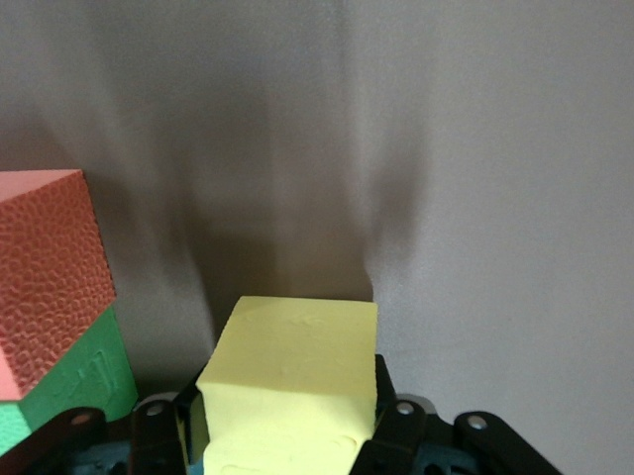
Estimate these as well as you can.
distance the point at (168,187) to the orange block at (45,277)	5.3 centimetres
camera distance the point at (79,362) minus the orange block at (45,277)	2.3 centimetres
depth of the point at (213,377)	12.4 centimetres
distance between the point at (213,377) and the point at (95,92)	11.1 centimetres
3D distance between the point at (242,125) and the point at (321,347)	8.8 centimetres
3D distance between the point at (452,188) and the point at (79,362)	16.5 centimetres
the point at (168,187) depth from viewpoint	15.4 centimetres
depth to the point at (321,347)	13.8 centimetres
